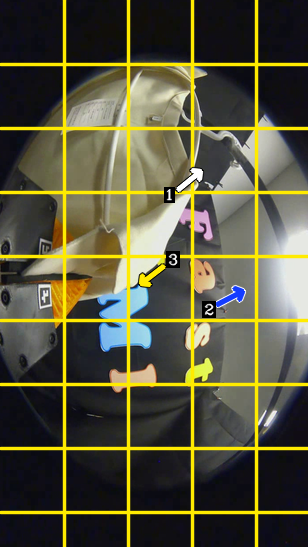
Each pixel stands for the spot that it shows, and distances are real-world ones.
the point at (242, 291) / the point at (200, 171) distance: 1977 millimetres.
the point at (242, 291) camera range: 1937 millimetres.
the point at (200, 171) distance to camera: 928 millimetres.
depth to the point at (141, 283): 701 millimetres.
